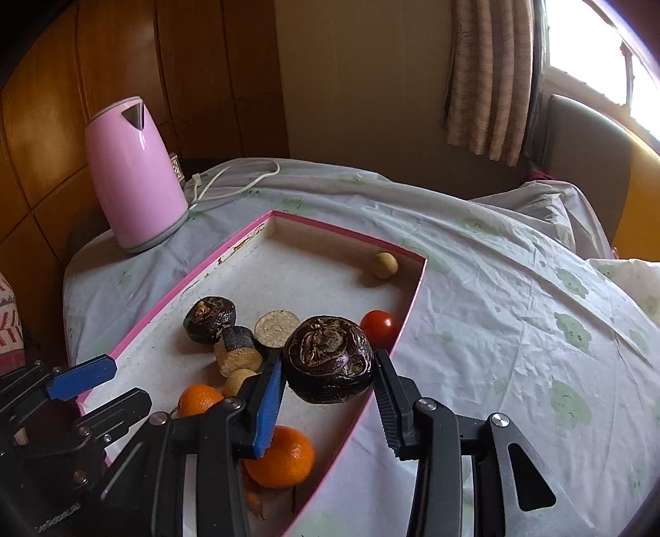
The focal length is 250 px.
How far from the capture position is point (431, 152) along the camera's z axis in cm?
100.4

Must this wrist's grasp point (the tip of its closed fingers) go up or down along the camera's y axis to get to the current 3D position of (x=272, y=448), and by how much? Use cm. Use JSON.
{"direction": "down", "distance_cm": 4.8}

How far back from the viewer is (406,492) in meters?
0.117

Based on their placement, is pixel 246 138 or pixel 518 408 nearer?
pixel 518 408

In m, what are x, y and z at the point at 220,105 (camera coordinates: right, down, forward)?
(-0.560, -0.952, 0.978)

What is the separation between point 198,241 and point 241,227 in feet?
0.215

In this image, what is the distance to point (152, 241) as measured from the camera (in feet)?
1.030

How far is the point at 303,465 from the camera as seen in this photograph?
11.0 centimetres

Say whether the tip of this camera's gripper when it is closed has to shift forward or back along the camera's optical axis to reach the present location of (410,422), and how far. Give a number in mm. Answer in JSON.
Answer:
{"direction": "back", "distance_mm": 57}

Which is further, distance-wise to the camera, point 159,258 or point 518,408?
point 159,258

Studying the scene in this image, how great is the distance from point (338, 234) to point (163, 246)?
0.872 feet

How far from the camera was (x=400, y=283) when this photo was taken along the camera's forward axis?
0.238 meters

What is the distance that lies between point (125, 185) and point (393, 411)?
0.401 metres

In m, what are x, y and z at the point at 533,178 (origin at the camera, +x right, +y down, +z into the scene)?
(0.625, -0.334, 0.530)

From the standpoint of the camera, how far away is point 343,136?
1255 mm

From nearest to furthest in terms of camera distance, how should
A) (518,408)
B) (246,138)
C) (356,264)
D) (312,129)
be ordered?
(518,408) → (356,264) → (246,138) → (312,129)

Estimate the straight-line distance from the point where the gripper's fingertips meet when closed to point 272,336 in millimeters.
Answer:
58

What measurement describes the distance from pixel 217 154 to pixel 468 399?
4.706 ft

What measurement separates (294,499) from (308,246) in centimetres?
23.9

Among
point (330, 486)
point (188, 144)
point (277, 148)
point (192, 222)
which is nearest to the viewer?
point (330, 486)

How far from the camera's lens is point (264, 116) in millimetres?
1256

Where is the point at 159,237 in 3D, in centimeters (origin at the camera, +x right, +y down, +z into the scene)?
(-25.7, -7.8, 31.9)

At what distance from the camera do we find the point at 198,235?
32.6 cm

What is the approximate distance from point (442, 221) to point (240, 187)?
13.66 inches

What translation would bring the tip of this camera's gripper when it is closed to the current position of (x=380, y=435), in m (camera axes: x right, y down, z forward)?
(0.033, 0.062, 0.018)

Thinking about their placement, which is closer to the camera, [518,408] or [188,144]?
[518,408]

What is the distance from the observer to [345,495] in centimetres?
11.9
